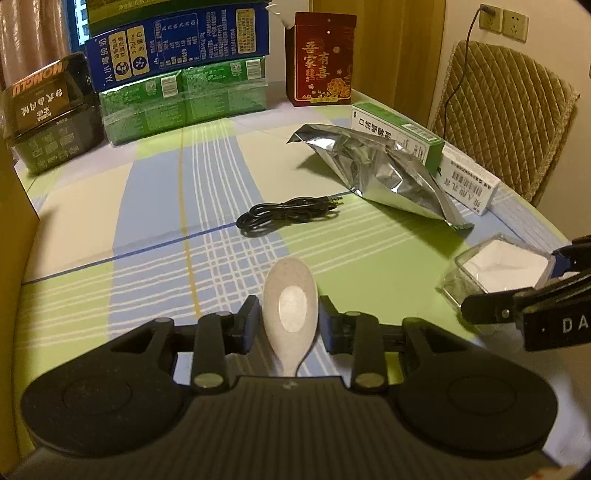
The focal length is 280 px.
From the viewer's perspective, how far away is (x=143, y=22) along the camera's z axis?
25.6cm

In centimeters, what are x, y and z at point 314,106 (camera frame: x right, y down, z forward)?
(4.2, -22.3, 44.0)

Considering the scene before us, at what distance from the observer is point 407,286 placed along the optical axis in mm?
181

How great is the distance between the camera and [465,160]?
0.241 meters

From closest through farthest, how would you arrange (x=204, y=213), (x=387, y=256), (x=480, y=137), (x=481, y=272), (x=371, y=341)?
1. (x=371, y=341)
2. (x=481, y=272)
3. (x=387, y=256)
4. (x=204, y=213)
5. (x=480, y=137)

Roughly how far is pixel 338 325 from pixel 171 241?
0.540 ft

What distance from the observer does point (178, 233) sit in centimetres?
22.2

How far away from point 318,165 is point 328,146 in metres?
0.052

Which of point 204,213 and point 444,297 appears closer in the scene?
point 444,297

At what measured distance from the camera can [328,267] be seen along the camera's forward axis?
196 mm

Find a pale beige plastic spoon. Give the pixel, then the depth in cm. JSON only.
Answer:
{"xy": [290, 306], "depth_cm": 15.3}

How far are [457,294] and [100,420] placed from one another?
0.651ft

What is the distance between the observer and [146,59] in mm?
298

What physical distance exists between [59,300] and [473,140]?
0.937m

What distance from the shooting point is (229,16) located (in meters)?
0.298

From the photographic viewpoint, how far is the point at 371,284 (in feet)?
0.603

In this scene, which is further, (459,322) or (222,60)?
(222,60)

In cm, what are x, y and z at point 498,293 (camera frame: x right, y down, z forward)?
(11.7, 3.3, 12.0)
